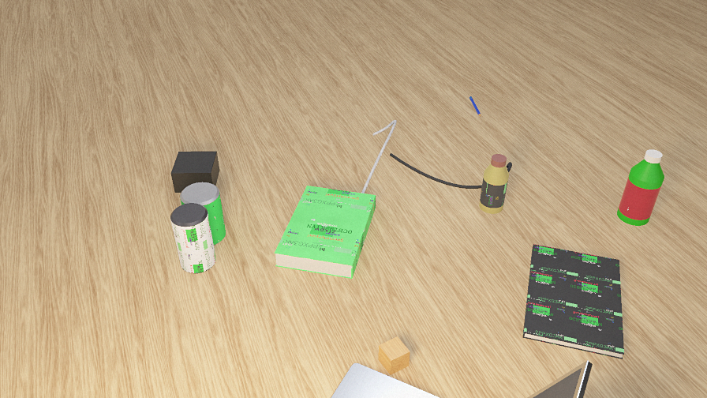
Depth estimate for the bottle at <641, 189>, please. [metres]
1.26
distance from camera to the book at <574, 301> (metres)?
1.13
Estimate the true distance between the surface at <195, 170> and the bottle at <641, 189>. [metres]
0.92
